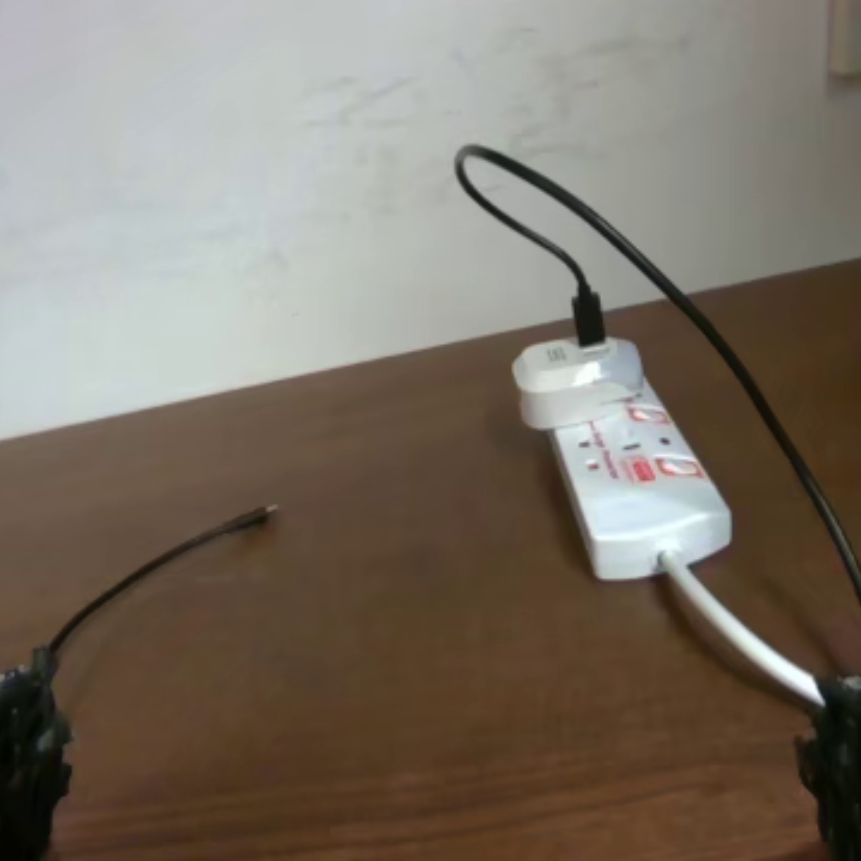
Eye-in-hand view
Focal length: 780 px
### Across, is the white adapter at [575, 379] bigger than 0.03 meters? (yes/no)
Yes.

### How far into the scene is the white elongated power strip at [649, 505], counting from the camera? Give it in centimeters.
~35.3 centimeters.

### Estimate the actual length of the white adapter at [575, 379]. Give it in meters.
~0.068 meters.

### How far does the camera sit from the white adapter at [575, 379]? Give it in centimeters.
~41.7 centimeters.

